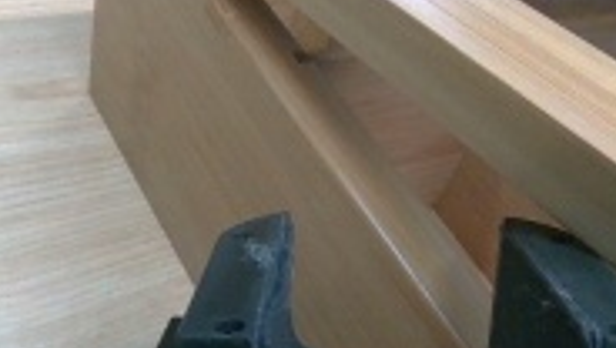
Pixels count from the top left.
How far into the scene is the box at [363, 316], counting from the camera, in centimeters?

Roughly 12.8 cm from the viewpoint.

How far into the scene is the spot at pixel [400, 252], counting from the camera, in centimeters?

Roughly 11.8 cm from the viewpoint.

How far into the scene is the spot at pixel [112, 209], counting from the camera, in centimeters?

Roughly 20.3 cm from the viewpoint.

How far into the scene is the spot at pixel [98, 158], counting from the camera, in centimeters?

Roughly 21.5 cm from the viewpoint.

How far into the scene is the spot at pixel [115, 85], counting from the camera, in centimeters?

Roughly 21.1 cm from the viewpoint.

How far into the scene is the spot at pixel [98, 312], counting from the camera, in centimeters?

Roughly 17.9 cm from the viewpoint.

